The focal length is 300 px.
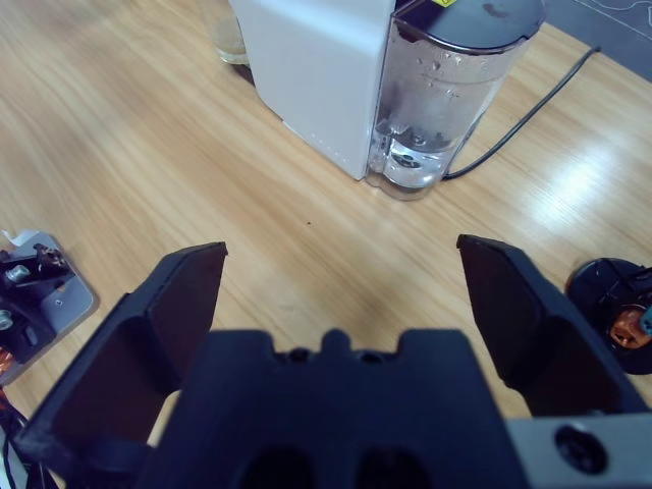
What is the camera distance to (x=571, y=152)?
0.356 m

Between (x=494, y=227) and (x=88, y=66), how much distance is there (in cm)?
56.1

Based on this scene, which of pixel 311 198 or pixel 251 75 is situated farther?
pixel 251 75

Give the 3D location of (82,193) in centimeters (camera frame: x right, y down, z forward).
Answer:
(-27.6, -7.3, 32.7)

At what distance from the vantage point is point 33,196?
1.067ft

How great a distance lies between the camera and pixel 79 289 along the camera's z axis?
0.279 m

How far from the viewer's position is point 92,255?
0.300m

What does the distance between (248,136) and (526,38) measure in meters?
0.284

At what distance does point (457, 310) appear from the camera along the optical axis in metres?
0.285

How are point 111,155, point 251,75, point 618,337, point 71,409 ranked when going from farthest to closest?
point 251,75 > point 111,155 > point 618,337 > point 71,409

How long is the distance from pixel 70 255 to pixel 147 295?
1.015ft

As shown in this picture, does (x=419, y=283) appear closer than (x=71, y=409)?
No

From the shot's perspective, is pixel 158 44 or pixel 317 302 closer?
pixel 317 302

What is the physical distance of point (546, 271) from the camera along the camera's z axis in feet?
0.985

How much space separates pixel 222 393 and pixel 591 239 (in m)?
0.394

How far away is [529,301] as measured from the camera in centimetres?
7.8

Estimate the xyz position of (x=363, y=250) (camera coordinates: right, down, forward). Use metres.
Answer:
(0.029, -0.009, 0.307)

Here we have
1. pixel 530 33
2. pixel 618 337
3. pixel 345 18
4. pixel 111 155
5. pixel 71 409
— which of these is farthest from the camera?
pixel 111 155

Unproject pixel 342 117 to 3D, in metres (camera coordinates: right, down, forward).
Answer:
(0.008, -0.129, 0.274)

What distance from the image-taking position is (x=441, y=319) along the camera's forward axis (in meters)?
0.282

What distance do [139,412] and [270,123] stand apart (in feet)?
1.168

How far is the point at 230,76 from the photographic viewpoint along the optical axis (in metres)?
0.395

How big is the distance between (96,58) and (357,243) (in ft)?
1.479
